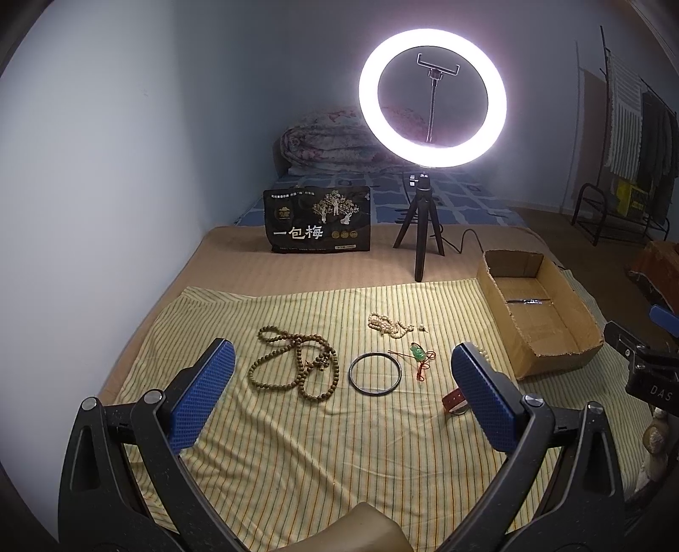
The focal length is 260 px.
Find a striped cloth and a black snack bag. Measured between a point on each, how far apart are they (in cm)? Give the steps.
Striped cloth: pixel (297, 446), depth ≈ 24.9 cm
Black snack bag: pixel (318, 220), depth ≈ 56.6 cm
Offset in the image plane ≈ 31.0 cm
Depth offset = 56.6 - 24.9 = 31.7 cm
Total distance = √(offset in the image plane² + depth offset²) = √(31.0² + 31.7²) = 44.3 cm
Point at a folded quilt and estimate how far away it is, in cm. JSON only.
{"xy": [331, 139], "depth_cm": 111.9}
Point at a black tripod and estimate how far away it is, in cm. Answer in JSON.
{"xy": [418, 229], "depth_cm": 49.1}
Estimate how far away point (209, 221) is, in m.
0.688
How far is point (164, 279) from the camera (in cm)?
50.7
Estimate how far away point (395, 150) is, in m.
0.430
